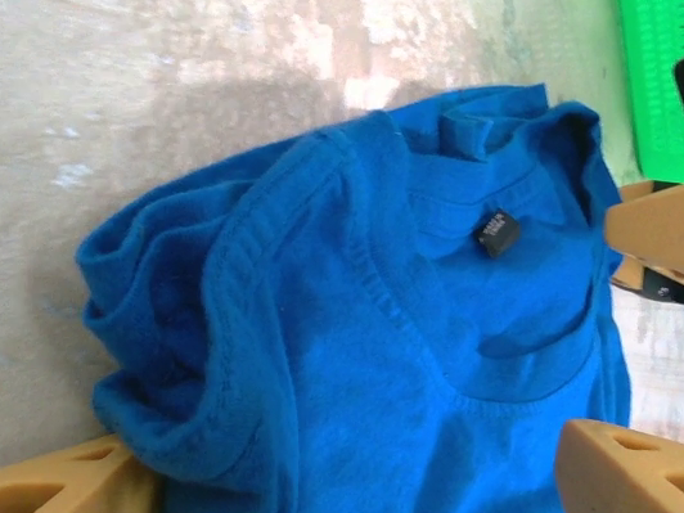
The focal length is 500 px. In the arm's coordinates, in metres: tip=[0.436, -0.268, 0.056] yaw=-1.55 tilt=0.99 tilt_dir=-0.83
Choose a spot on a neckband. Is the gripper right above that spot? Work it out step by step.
Neckband: at (514, 387)
Going straight down, the gripper lands at: (299, 432)
Gap right in the picture ~ 0.088 m
Gap up in the picture ~ 0.002 m
Picture right, in the arm's axes = (cos(yaw), sin(yaw)) = (cos(-1.55), sin(-1.55)) = (0.021, -1.000)
Picture up, in the arm's axes = (-sin(yaw), cos(yaw)) = (1.000, 0.021)
Move = gap right * picture right + gap up * picture up = 0.088 * (0.021, -1.000) + 0.002 * (1.000, 0.021) = (0.004, -0.088) m
Target = tip + move = (0.436, -0.268) + (0.004, -0.088) = (0.440, -0.356) m
Length of the move = sqrt(0.004**2 + (-0.088)**2) = 0.088 m
Lined up (within 0.02 m)? 0.088 >= 0.02, so no
